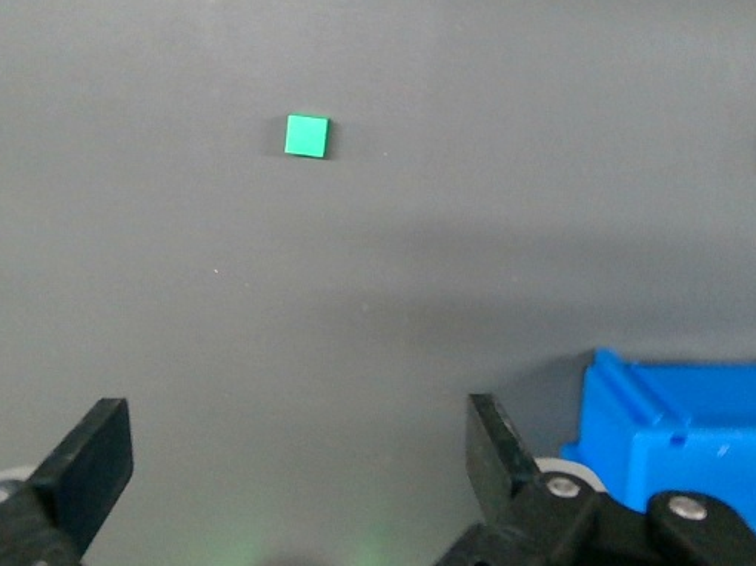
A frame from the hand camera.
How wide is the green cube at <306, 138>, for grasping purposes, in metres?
0.040 m

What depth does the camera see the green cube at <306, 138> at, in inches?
20.9 in

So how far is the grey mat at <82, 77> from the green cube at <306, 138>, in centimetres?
22.9 cm

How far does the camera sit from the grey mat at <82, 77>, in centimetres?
55.5 cm

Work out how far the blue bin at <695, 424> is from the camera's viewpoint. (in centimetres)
46.9 cm

